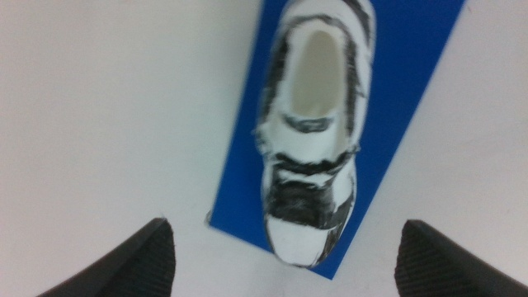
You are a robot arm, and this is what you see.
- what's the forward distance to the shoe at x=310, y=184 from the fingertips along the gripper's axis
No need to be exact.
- 7 centimeters from the fingertips.
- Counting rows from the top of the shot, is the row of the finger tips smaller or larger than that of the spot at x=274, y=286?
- The row number is smaller for the finger tips.
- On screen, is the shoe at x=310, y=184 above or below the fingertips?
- In the photo, the shoe at x=310, y=184 is above the fingertips.
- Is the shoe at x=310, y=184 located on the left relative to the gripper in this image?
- no
